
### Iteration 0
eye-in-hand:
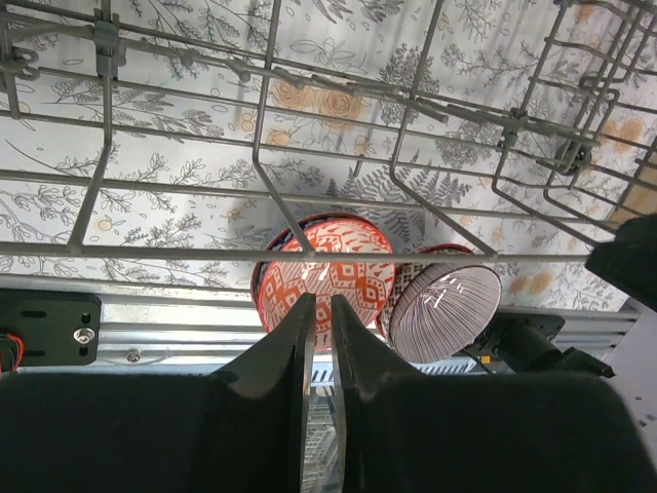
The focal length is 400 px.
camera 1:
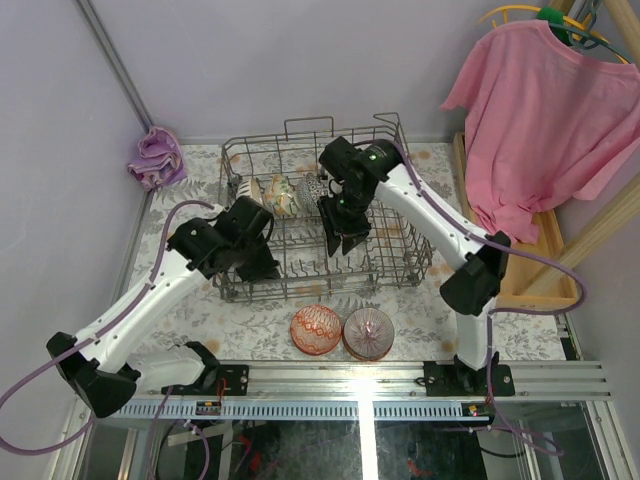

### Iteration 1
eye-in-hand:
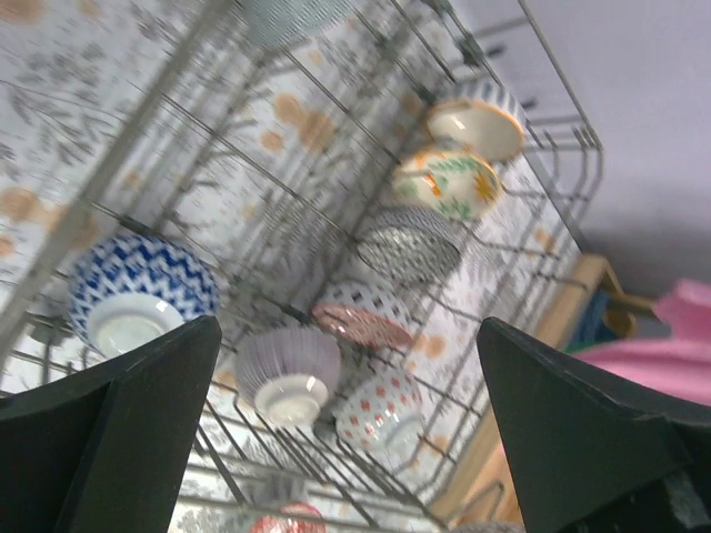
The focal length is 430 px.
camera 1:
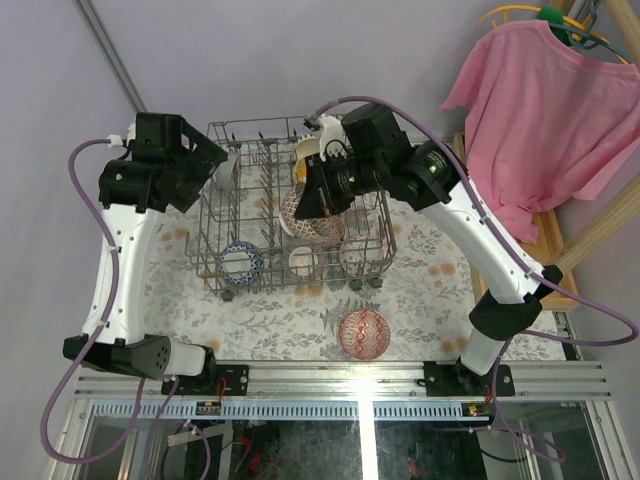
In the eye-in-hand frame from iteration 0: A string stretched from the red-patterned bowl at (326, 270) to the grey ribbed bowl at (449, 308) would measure 13 cm.
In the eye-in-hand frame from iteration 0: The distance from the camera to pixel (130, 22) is 25 cm.
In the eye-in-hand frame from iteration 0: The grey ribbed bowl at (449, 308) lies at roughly 39 cm from the camera.
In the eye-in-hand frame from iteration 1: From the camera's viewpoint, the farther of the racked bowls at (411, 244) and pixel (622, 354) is pixel (622, 354).
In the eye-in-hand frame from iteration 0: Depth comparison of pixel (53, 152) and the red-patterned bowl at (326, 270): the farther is the red-patterned bowl at (326, 270).
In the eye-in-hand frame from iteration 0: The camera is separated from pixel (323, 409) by 51 cm.
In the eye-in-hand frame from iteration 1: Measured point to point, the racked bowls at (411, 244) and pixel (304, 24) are 25 cm apart.
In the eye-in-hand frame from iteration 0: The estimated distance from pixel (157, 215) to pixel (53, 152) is 8 cm.
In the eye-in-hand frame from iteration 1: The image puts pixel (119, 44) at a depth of 38 cm.
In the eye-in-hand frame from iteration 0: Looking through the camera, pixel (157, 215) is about 31 cm away.
